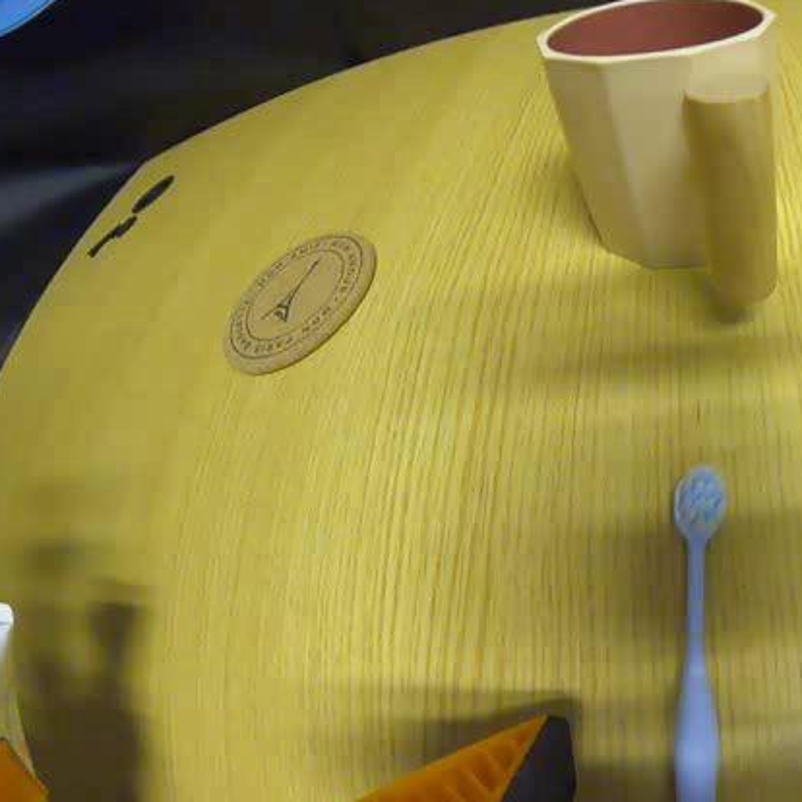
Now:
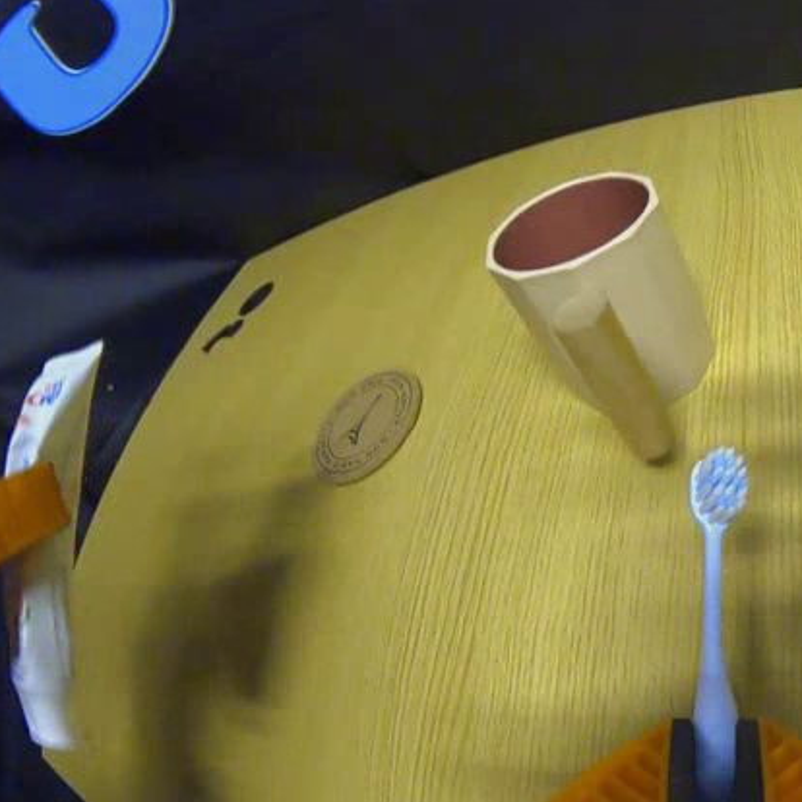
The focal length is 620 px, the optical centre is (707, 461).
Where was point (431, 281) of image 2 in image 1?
[379, 145]
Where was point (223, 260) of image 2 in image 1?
[121, 163]
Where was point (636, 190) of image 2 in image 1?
[735, 8]
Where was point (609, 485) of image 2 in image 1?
[667, 346]
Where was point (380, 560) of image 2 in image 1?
[326, 463]
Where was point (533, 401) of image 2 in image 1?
[538, 254]
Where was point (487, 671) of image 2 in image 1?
[514, 606]
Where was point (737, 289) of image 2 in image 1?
[785, 149]
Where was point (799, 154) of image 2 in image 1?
out of view
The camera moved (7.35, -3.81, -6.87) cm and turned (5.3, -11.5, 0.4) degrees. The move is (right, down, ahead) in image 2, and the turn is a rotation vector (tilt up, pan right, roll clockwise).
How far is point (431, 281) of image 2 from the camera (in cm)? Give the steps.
Match in image 1: (379, 145)
Lens distortion: too large to triangulate
Estimated depth ~ 43.8 cm
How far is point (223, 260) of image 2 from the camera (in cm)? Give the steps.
Match in image 1: (121, 163)
Lens distortion: too large to triangulate
Estimated depth ~ 59.9 cm
